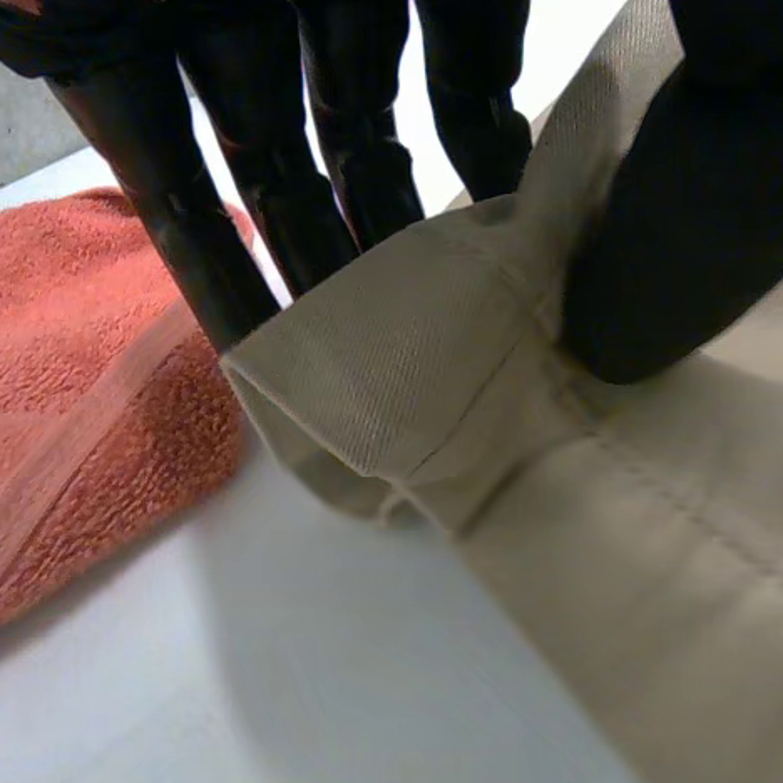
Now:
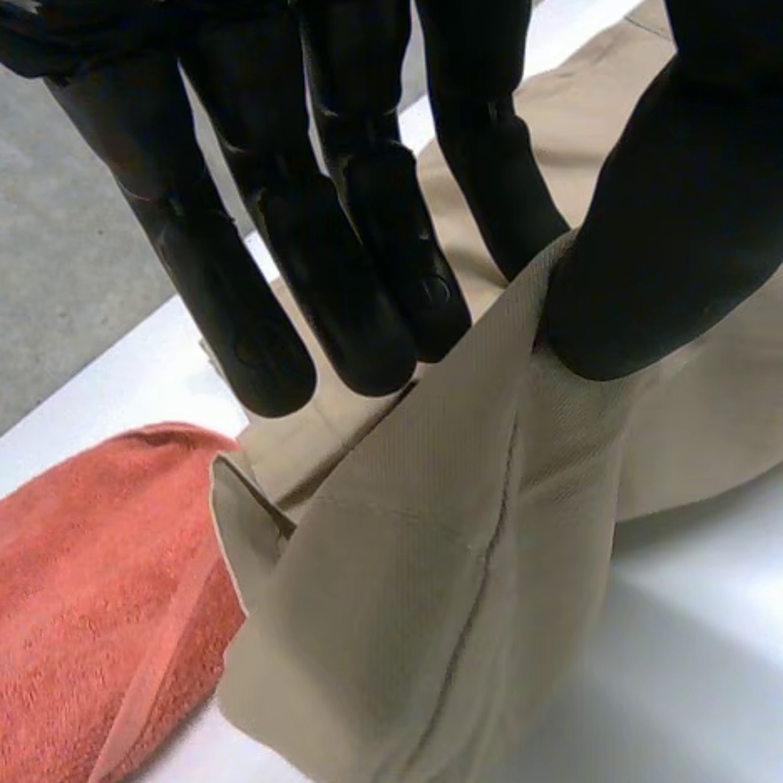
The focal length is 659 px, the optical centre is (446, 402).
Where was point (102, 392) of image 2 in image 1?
[81, 179]
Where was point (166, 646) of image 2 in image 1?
[72, 448]
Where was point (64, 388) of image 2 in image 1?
[37, 174]
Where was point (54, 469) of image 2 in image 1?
out of view
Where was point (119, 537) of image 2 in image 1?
[53, 316]
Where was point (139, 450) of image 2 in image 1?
[106, 216]
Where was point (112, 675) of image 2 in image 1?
out of view
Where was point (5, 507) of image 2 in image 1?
out of view
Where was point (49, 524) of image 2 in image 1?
out of view
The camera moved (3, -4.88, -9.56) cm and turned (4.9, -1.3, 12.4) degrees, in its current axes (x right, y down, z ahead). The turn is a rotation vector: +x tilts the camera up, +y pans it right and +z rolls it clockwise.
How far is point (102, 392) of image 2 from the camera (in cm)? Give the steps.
Same point in image 1: (81, 179)
Lens distortion: small
Corrected for the turn = (81, 179) rotated by (-4.9, 1.3, -12.4) degrees = (75, 321)
Parallax in y = 321 - 392 = -71 px
Pixels from centre = 321 - 402 = -81 px
Depth = (focal length * move down - pixels from centre * move ahead) / parallax = (659 * (-4.88) - (-81) * (-9.56)) / (-71) = (-3215.92 - 774.36) / (-71) = -3990.28 / (-71) = 56.2 cm
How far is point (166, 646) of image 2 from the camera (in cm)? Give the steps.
Same point in image 1: (72, 448)
Lens distortion: small
Corrected for the turn = (72, 448) rotated by (-4.9, 1.3, -12.4) degrees = (111, 582)
Parallax in y = 582 - 646 = -64 px
Pixels from centre = 582 - 402 = 180 px
Depth = (focal length * move down - pixels from centre * move ahead) / parallax = (659 * (-4.88) - 180 * (-9.56)) / (-64) = (-3215.92 - (-1720.8)) / (-64) = -1495.12 / (-64) = 23.4 cm
